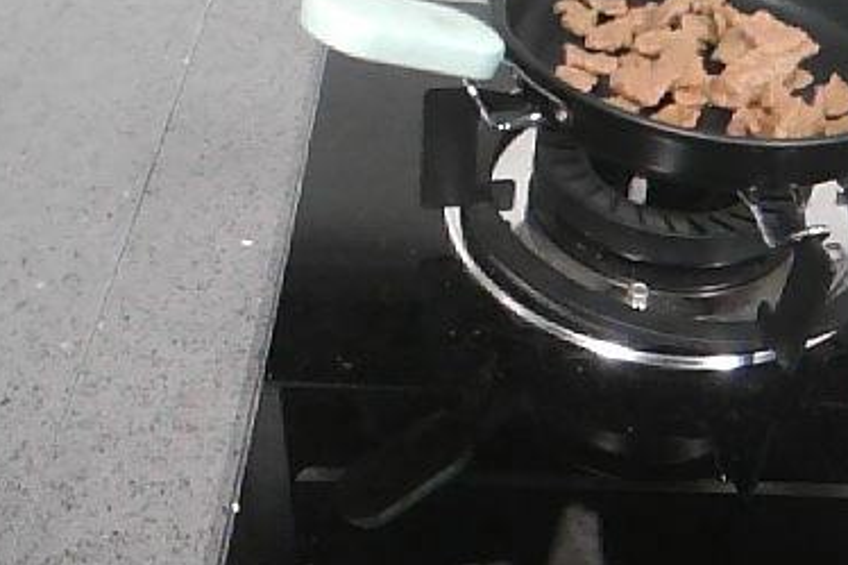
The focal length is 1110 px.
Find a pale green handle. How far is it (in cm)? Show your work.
Pixel: (370, 23)
Edges: (303, 9), (502, 54)
Size in pixels = √((502 - 303)² + (54 - 9)²) = 204 px
Actual size ≈ 6.1 cm
Distance from the camera = focal length × actual size / size in pixels = 1110 × 6.1 / 204 = 33.2 cm
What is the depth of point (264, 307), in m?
0.41
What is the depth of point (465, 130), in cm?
40.0
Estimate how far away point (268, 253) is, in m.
0.43
